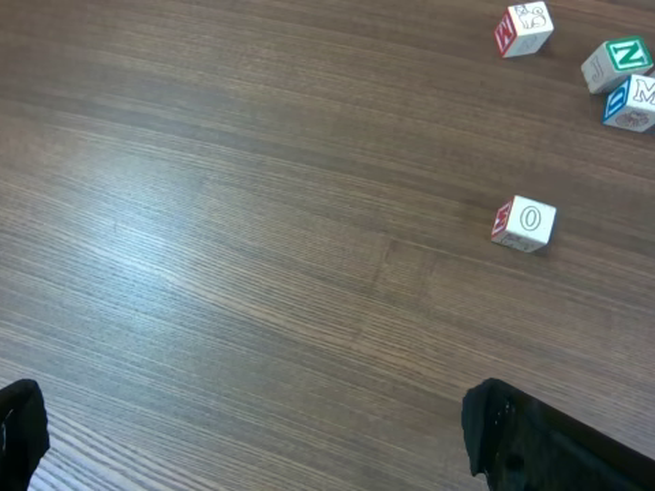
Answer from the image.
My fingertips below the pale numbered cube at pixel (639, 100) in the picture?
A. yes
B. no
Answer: A.
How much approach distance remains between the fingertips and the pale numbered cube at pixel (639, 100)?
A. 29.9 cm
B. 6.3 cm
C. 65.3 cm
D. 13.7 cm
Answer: A.
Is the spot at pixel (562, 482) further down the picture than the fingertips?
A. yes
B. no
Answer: A.
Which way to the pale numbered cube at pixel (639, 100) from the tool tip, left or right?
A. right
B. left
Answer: A.
